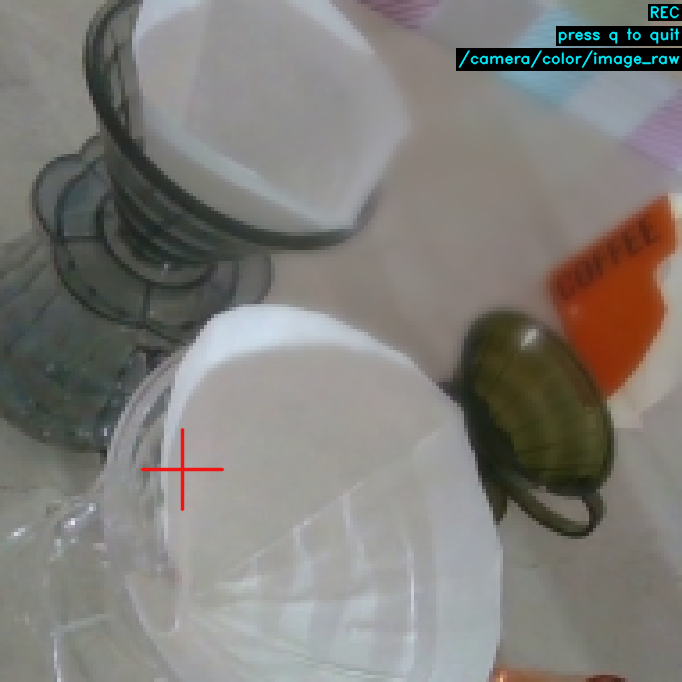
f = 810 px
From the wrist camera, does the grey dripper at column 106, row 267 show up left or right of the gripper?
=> left
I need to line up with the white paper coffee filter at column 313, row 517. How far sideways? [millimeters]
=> 13 right
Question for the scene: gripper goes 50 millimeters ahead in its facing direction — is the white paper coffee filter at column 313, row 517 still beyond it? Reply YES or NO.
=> YES
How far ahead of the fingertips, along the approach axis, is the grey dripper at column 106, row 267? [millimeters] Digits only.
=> 212
